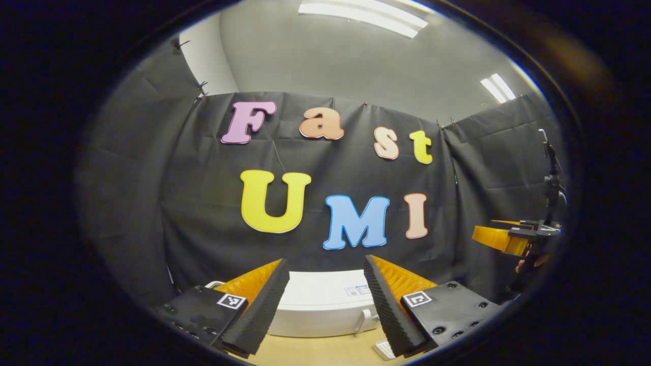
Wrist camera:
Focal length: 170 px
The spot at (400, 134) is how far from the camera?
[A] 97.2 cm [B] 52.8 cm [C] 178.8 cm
A
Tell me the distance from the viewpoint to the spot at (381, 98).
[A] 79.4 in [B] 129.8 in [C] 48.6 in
A
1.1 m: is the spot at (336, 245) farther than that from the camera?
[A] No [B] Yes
A
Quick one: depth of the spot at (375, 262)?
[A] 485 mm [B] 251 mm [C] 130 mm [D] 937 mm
C
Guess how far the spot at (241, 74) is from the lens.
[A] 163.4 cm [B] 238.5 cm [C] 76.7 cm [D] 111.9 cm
A
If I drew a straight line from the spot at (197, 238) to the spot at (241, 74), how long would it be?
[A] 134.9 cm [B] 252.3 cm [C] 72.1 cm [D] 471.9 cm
B
